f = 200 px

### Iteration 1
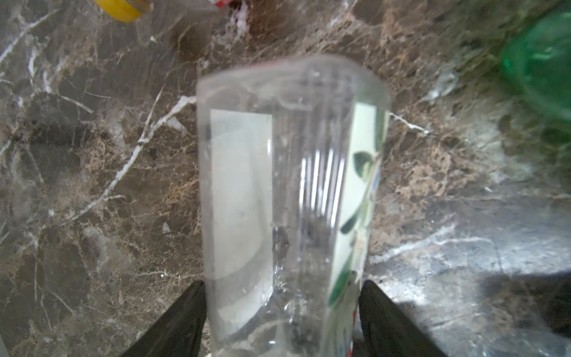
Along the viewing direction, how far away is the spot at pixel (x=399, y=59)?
0.108 m.
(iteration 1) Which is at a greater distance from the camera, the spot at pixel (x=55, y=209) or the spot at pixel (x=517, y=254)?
The spot at pixel (x=55, y=209).

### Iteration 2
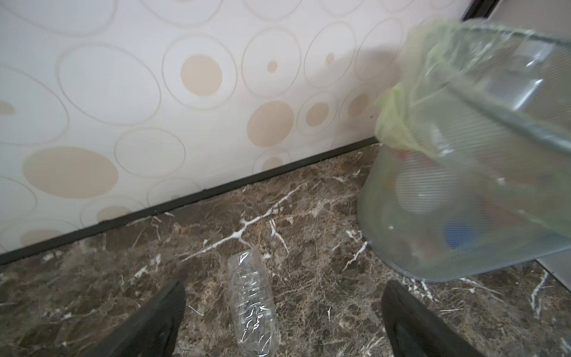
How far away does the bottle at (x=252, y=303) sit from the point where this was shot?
0.271 m.
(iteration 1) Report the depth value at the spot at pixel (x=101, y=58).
0.164 m.
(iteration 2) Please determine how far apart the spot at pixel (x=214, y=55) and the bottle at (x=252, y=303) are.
0.327 m.
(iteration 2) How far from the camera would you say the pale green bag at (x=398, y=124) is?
0.232 m.
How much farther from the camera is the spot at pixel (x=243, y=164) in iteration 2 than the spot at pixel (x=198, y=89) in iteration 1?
0.318 m.
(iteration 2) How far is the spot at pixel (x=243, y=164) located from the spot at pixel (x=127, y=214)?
0.252 m.
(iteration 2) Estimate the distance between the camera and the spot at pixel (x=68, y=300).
0.297 m.
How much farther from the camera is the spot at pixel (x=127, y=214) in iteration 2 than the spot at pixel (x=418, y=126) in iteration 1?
0.296 m.
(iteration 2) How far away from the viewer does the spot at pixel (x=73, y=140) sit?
0.285 m.
